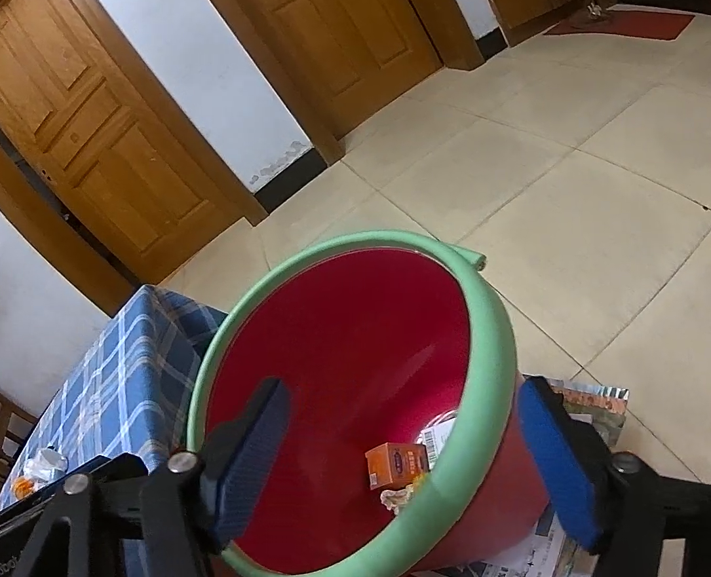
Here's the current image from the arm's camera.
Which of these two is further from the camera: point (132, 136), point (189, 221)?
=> Point (189, 221).
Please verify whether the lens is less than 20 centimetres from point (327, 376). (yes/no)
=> No.
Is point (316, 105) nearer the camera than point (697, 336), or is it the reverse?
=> Point (697, 336).
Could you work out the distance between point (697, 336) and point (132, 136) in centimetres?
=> Approximately 219 centimetres.
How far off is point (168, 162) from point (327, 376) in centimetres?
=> Approximately 179 centimetres.
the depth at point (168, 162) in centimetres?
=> Approximately 176 centimetres.
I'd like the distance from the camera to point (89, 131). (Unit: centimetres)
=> Approximately 156 centimetres.
